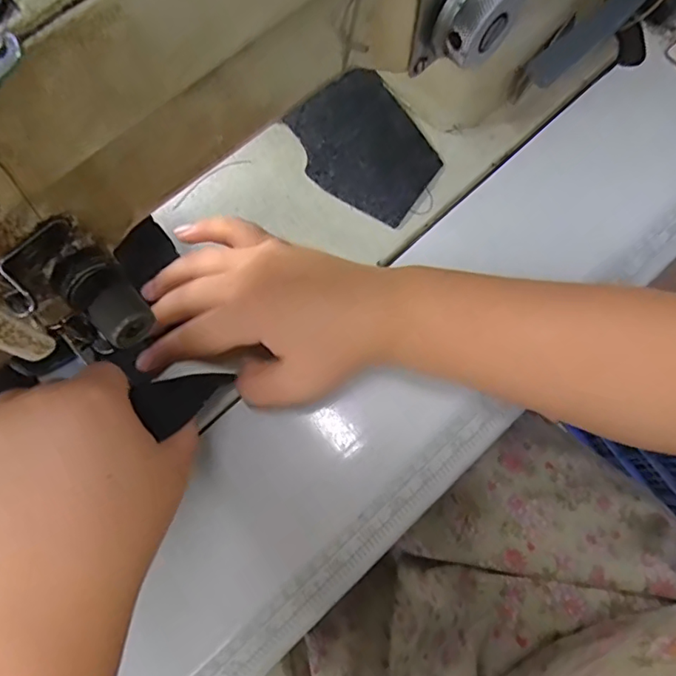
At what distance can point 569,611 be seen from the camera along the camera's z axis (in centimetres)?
41.8

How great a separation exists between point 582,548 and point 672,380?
0.21 meters

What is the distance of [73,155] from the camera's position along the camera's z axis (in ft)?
0.54

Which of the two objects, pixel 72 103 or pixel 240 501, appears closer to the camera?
pixel 72 103

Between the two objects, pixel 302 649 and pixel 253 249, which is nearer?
pixel 253 249

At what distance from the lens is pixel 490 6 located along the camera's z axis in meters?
0.21

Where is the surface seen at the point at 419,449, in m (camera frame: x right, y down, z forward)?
(0.048, 0.066, 0.326)

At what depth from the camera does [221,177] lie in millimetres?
365

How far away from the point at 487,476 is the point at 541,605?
0.333ft

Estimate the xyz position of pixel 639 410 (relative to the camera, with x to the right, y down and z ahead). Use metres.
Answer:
(0.154, 0.037, 0.283)

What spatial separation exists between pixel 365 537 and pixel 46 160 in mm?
251

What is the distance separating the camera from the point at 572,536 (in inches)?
16.99

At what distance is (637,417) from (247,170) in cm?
27.6

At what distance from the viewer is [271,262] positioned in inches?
11.53

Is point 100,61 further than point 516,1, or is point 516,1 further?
point 516,1

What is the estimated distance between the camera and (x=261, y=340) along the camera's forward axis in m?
0.28

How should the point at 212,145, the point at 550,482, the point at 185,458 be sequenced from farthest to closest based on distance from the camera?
the point at 550,482, the point at 185,458, the point at 212,145

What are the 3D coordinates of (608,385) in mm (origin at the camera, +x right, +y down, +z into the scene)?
(138, 24, 283)

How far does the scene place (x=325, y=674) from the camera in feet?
1.50

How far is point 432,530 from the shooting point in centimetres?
47.3

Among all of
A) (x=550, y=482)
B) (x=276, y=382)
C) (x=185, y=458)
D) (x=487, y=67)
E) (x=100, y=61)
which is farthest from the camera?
(x=550, y=482)

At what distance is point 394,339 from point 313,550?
129 millimetres

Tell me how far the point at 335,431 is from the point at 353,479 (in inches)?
1.17
